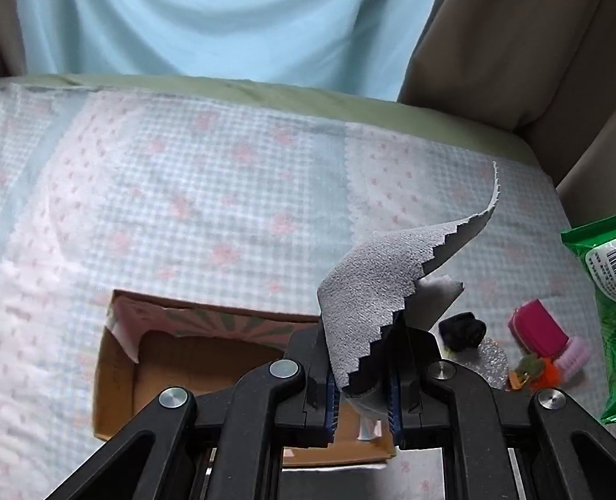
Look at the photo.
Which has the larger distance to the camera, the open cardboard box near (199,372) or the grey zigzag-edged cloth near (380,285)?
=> the open cardboard box
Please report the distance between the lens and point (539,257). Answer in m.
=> 0.602 m
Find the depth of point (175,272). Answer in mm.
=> 505 mm
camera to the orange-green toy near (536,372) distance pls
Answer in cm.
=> 43.2 cm
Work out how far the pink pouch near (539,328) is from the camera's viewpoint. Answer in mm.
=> 483 mm
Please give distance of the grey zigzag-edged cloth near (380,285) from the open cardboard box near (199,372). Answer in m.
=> 0.409 m
